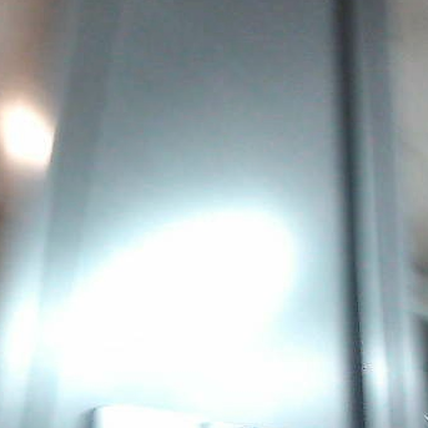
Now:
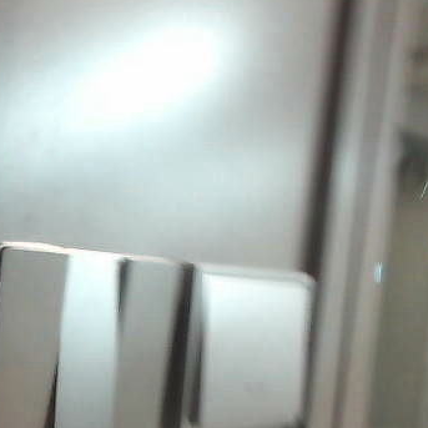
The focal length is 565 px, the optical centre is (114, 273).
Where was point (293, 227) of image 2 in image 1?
[338, 402]
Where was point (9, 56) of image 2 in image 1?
[110, 272]
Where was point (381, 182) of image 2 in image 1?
[410, 363]
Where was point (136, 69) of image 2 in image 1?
[198, 277]
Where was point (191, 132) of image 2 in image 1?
[243, 323]
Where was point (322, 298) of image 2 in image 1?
out of view
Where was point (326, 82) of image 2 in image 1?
[348, 284]
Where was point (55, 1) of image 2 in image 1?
[140, 236]
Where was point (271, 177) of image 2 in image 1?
[313, 359]
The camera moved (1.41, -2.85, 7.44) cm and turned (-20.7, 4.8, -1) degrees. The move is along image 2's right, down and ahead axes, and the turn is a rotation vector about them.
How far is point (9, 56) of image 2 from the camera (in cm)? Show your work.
In image 1: (110, 272)
Lens distortion: small
Corrected for the turn = (110, 272) rotated by (20.7, -4.8, 1) degrees = (62, 57)
Shift in x = 62 - 9 = 53 px
Pixels from centre = 62 - 114 = -52 px
Depth = (focal length × move right - pixels from centre × move ahead) / shift = (565 × 1.41 - (-52) × 7.44) / 53 = (796.65 - (-386.88)) / 53 = 1183.53 / 53 = 22.3 cm
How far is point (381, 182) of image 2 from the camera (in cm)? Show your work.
In image 1: (410, 363)
Lens distortion: small
Corrected for the turn = (410, 363) rotated by (20.7, -4.8, 1) degrees = (354, 162)
Shift in x = 354 - 381 = -27 px
Pixels from centre = 354 - 114 = 240 px
Depth = (focal length × move right - pixels from centre × move ahead) / shift = (565 × 1.41 - 240 × 7.44) / (-27) = (796.65 - 1785.6) / (-27) = -988.95 / (-27) = 36.6 cm
